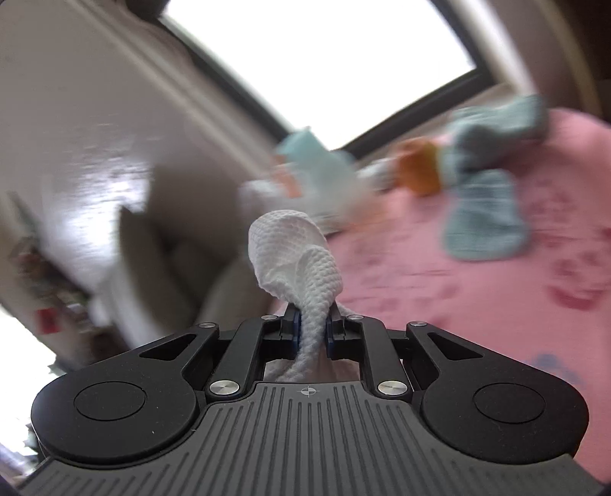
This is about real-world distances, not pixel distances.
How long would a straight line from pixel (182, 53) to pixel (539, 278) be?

About 721 millimetres

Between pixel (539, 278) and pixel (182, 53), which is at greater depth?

Pixel (182, 53)

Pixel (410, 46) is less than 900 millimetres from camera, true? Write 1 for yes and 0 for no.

1

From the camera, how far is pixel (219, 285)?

About 602 millimetres

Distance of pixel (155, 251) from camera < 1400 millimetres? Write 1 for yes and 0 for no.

1

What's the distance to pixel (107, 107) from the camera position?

About 485 millimetres

